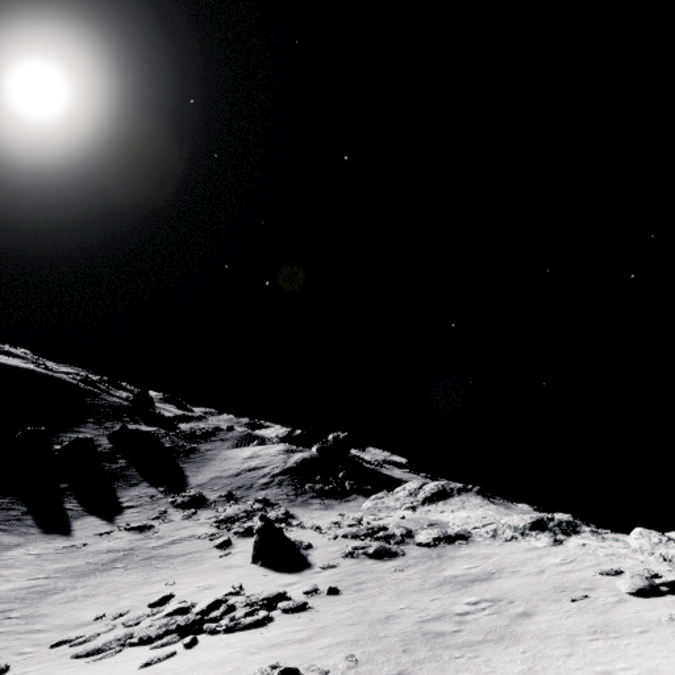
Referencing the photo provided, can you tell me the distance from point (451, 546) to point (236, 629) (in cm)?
1270

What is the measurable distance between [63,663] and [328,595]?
8.74 meters

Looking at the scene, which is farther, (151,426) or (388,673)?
(151,426)

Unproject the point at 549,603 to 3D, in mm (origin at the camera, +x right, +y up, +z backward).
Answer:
(7101, -9064, -13775)

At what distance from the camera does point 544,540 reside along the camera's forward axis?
21554mm

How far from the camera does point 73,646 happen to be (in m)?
15.4

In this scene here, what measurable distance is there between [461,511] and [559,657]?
21206mm

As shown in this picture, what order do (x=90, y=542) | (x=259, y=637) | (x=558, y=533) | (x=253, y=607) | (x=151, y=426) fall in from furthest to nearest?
1. (x=151, y=426)
2. (x=90, y=542)
3. (x=558, y=533)
4. (x=253, y=607)
5. (x=259, y=637)

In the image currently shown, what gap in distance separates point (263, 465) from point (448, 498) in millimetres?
18770

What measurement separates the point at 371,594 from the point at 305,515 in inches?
669

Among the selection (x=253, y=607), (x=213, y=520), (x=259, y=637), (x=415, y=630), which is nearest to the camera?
(x=415, y=630)

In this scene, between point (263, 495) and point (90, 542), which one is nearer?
point (90, 542)

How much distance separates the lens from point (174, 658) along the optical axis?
41.4 ft

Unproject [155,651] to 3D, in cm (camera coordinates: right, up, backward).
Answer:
(-559, -996, -1348)

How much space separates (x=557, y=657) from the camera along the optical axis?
1004cm

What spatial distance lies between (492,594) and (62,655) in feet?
49.0

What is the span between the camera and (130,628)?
16.4m

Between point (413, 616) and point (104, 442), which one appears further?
point (104, 442)

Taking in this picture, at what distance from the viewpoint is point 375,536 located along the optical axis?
24290 mm

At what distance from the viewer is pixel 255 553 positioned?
2251 centimetres

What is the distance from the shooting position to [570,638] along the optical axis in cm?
1096

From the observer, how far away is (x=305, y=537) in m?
26.3

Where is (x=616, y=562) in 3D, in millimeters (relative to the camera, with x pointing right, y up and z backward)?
(12021, -9921, -17573)
